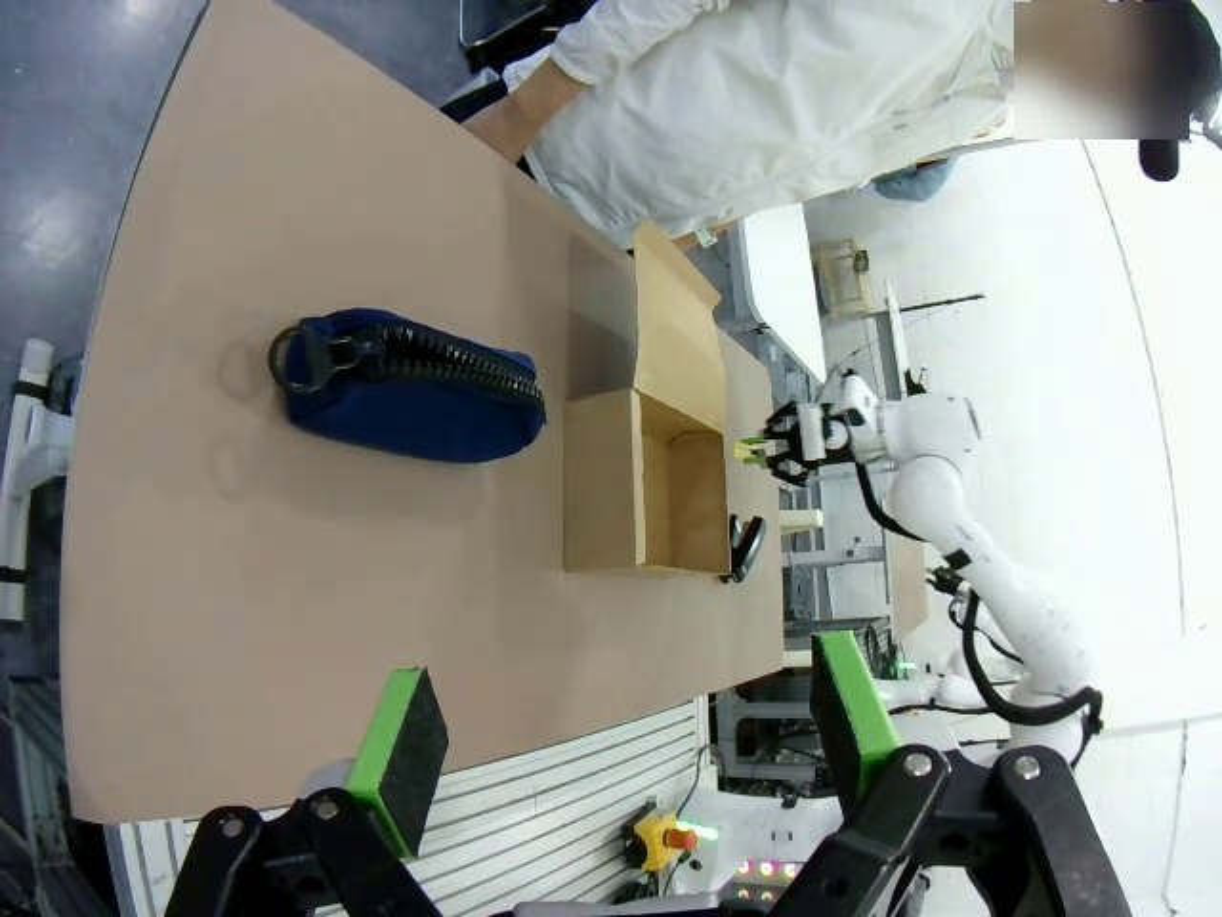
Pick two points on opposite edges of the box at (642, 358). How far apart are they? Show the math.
Real span ≈ 40.8 cm
Opposite edges: (639, 228), (647, 568)
Apparent span = √((647 - 639)² + (568 - 228)²) = 340 px
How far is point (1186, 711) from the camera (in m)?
2.93
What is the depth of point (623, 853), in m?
0.97
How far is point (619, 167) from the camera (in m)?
0.80
